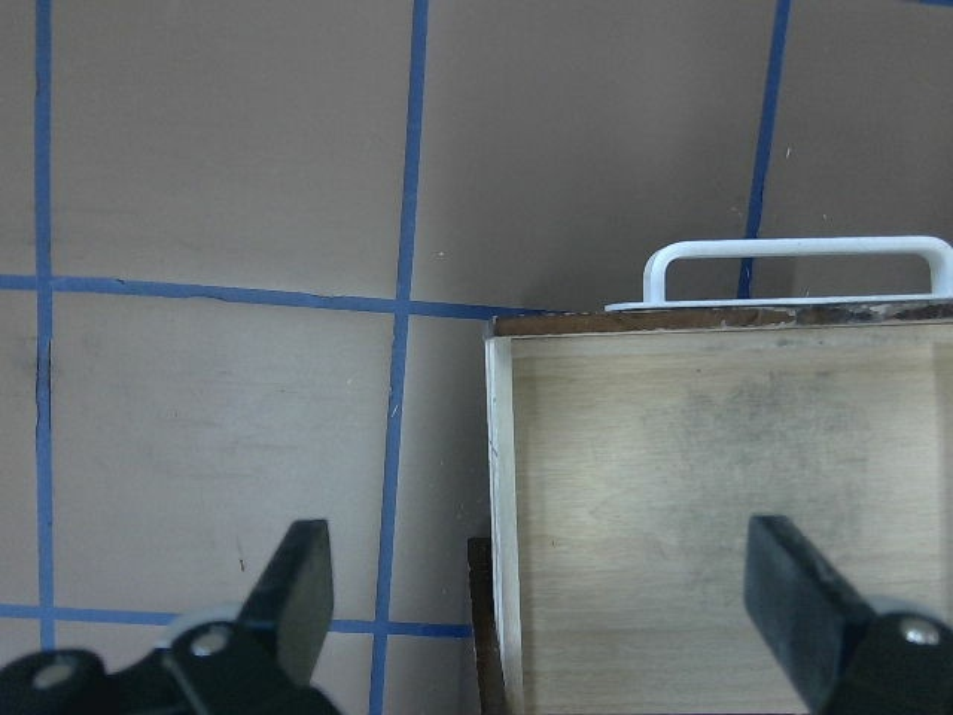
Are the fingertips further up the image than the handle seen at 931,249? no
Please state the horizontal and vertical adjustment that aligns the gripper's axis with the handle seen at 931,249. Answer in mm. 211 mm to the right and 51 mm up
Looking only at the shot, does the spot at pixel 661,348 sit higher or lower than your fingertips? higher
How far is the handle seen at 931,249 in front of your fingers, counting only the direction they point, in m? 0.217 m
